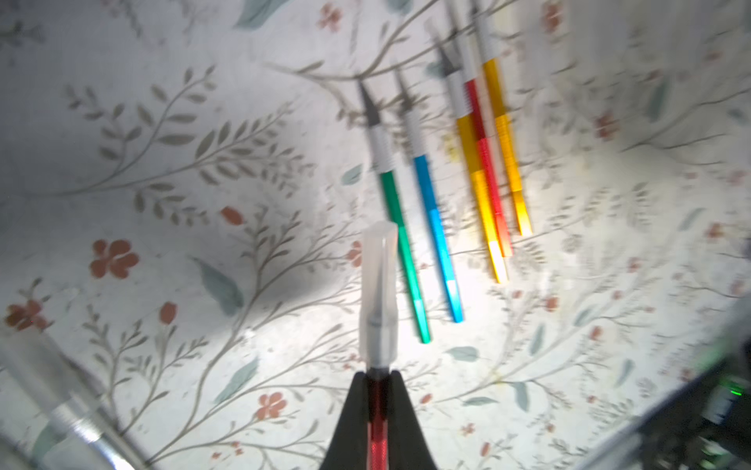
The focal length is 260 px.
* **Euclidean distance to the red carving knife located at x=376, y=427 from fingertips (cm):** 1.7
